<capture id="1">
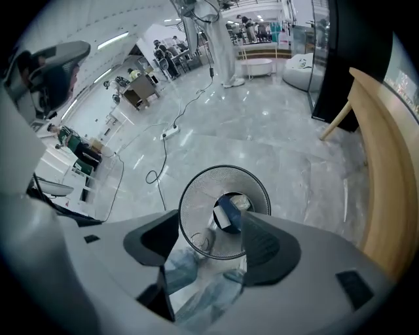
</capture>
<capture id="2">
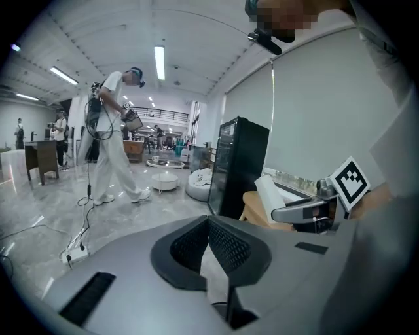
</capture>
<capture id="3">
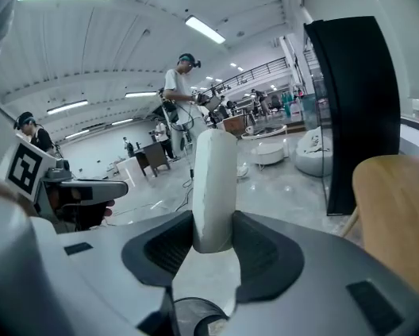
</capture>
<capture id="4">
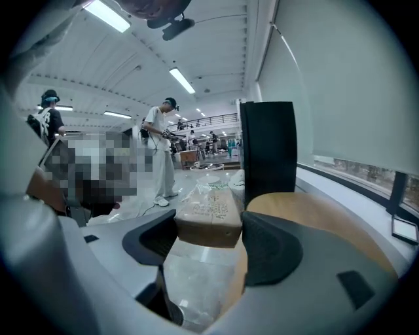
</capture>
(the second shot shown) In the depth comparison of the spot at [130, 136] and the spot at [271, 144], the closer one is the spot at [271, 144].
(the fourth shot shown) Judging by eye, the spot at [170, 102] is 1354 millimetres from the camera.
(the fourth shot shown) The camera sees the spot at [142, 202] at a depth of 1430 millimetres.
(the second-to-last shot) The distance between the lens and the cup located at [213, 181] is 99 millimetres.
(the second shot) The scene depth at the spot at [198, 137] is 4294 millimetres.
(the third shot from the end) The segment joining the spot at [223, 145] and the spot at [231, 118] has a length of 1680 millimetres.
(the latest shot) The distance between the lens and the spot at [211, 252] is 619 millimetres.
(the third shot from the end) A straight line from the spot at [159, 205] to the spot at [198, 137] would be 3665 millimetres long.
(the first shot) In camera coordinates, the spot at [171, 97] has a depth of 1682 millimetres.
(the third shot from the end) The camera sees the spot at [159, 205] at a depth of 1127 millimetres.
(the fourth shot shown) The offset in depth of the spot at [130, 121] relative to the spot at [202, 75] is 1984 millimetres.
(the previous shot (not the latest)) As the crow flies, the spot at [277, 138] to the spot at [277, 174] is 1590 millimetres.
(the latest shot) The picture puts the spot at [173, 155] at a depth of 4464 millimetres.
